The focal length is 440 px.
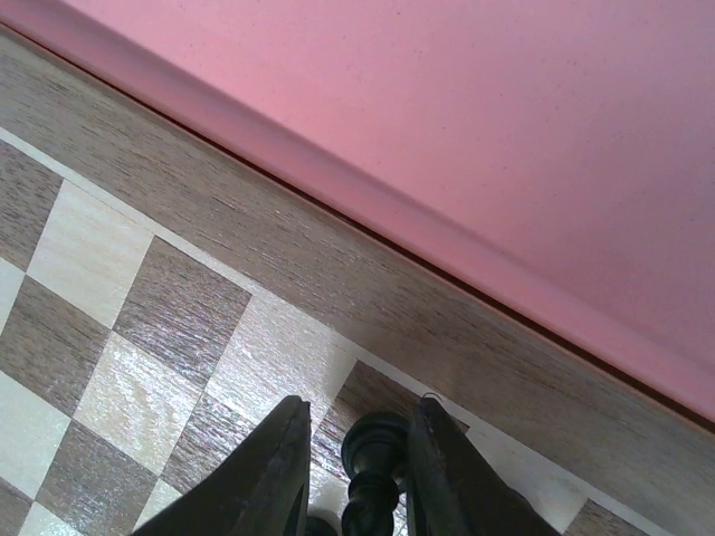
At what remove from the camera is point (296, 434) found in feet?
0.249

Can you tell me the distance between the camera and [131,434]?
0.119m

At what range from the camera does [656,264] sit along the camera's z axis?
0.110m

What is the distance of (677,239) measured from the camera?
109 millimetres

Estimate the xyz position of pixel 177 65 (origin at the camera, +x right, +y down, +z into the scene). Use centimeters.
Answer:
(-5.4, -6.0, 12.9)

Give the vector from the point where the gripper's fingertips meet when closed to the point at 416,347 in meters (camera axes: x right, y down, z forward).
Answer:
(0.013, -0.015, 0.008)

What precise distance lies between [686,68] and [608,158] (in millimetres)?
27

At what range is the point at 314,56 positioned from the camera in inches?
4.77

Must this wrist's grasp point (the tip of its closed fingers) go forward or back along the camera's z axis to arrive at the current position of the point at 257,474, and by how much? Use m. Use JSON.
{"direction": "back", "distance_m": 0.037}

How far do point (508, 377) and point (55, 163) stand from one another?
0.128 meters

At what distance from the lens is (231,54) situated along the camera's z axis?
0.125 meters

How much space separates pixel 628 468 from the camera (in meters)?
0.097

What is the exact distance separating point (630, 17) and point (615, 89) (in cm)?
1.7

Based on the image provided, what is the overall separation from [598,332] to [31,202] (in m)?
0.155

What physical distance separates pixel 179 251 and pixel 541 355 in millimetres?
91

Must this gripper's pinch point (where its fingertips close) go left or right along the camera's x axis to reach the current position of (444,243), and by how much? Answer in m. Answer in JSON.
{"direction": "right", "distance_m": 0.022}

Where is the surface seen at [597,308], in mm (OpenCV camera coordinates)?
(62, 11, 113)

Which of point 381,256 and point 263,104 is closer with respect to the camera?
point 381,256

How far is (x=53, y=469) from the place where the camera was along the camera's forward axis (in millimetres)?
125

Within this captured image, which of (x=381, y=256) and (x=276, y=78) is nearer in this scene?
(x=381, y=256)

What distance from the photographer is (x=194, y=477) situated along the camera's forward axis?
117 mm

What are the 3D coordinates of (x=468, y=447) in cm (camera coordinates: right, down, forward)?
(1.7, 2.8, 6.8)

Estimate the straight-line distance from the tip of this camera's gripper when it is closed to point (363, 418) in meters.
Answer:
0.011

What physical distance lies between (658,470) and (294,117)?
0.409 feet
